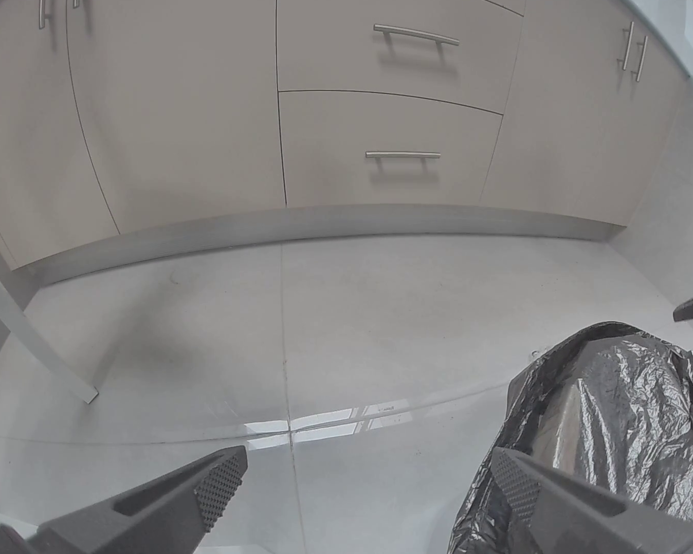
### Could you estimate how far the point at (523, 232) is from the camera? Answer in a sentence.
The distance between the camera and the point at (523, 232) comes out to 0.767 m.

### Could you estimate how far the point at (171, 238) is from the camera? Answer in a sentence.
The distance between the camera and the point at (171, 238) comes out to 0.593 m.

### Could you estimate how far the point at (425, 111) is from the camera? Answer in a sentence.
The distance between the camera and the point at (425, 111) comes out to 0.474 m.

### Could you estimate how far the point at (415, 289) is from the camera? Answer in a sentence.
The distance between the camera and the point at (415, 289) comes out to 0.529 m.

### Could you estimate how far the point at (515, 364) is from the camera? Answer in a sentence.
The distance between the camera and the point at (515, 364) comes out to 0.384 m.

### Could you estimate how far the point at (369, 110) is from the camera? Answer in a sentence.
The distance between the camera and the point at (369, 110) comes out to 0.462 m.

